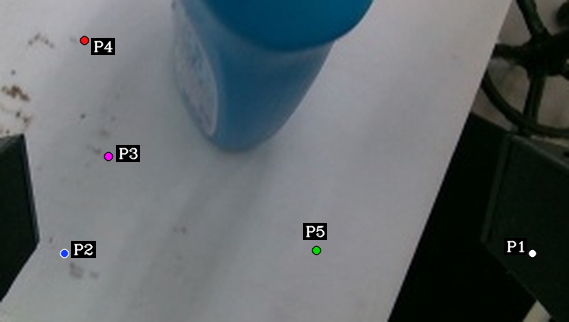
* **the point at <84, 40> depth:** 25.7cm.
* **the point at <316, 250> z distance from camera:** 26.8cm.
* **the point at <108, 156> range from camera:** 25.1cm.
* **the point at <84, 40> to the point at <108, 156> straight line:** 6.9cm.
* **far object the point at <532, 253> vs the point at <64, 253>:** The point at <64, 253>.
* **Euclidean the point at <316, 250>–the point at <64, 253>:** 13.6cm.
